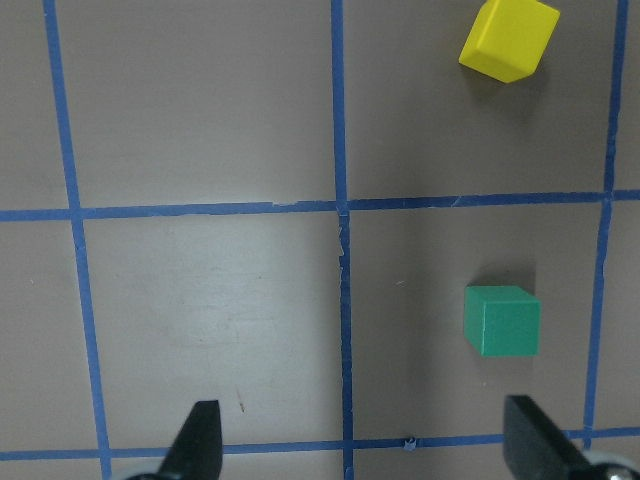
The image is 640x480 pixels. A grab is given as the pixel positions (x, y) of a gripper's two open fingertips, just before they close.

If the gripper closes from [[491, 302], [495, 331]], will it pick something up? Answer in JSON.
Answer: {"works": false, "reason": "too_narrow"}

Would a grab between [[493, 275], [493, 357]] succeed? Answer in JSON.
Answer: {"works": true}

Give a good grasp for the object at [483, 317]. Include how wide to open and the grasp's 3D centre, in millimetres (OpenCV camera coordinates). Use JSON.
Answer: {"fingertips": [[452, 336], [543, 297]], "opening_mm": 88, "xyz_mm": [157, 71, 420]}

